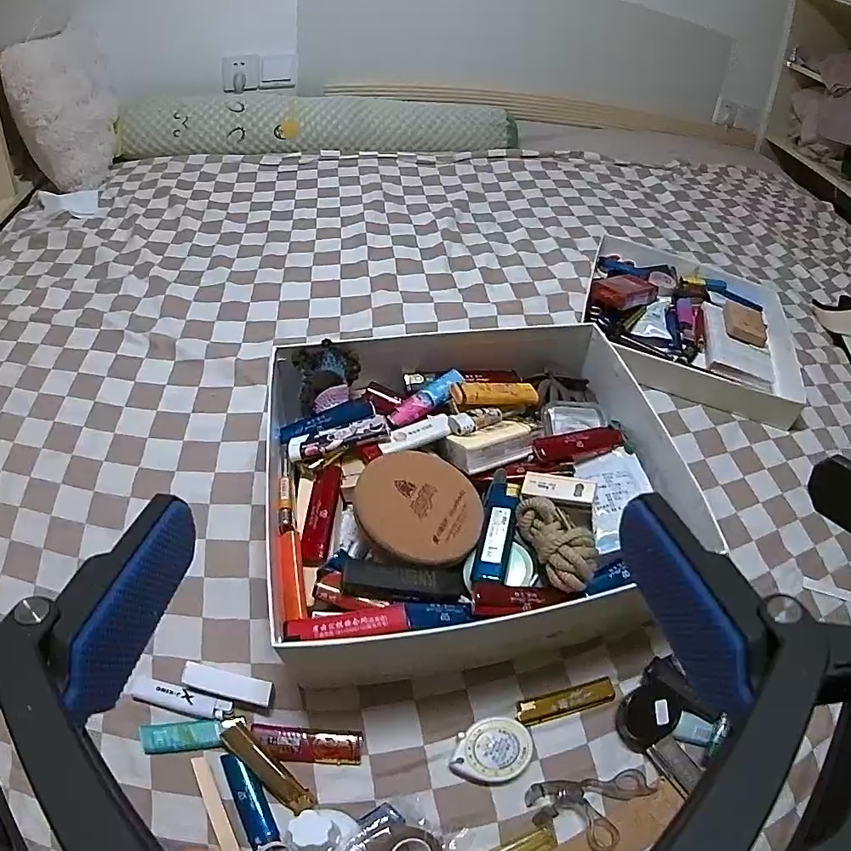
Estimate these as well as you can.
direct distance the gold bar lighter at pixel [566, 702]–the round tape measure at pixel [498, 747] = 6.5 centimetres
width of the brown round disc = 9.7 centimetres
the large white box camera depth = 29.4 centimetres
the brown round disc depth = 35.6 centimetres
